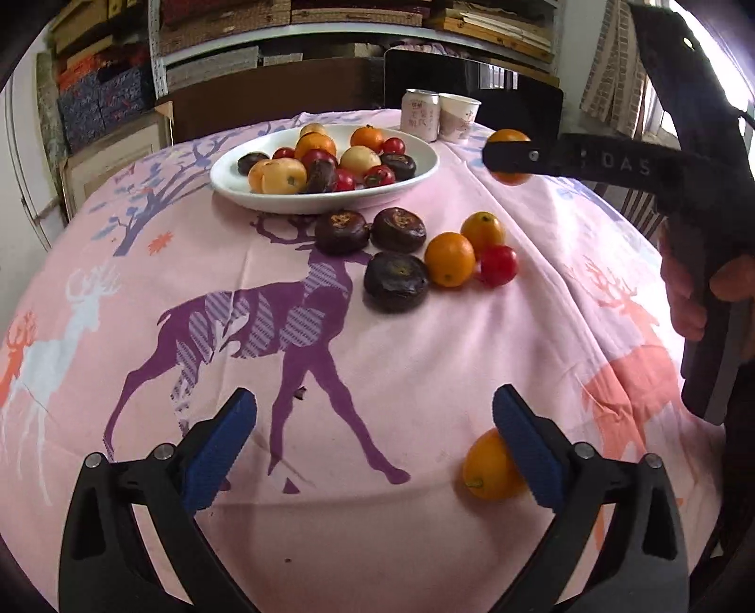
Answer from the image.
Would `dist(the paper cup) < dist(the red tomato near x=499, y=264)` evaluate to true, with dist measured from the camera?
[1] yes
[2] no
[2] no
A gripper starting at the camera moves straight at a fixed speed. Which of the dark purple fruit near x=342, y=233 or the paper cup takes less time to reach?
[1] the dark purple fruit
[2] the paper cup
[1] the dark purple fruit
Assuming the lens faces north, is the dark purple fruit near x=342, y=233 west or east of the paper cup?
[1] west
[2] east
[1] west
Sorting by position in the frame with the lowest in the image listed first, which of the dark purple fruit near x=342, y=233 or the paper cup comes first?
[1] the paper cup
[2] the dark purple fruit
[2] the dark purple fruit
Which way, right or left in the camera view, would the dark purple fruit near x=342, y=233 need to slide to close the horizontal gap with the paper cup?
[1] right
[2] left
[1] right
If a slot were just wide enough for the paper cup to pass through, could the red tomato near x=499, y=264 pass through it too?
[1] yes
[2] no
[1] yes
